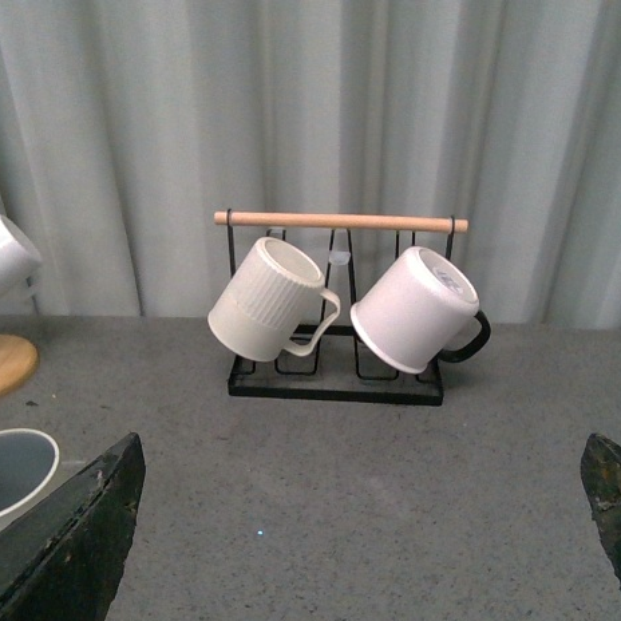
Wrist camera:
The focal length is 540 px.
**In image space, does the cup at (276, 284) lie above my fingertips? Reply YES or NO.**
YES

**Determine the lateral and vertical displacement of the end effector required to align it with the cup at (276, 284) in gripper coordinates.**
left: 3.8 cm and down: 13.6 cm

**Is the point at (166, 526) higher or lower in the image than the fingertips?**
lower

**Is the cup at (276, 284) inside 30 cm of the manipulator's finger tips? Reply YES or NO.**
NO

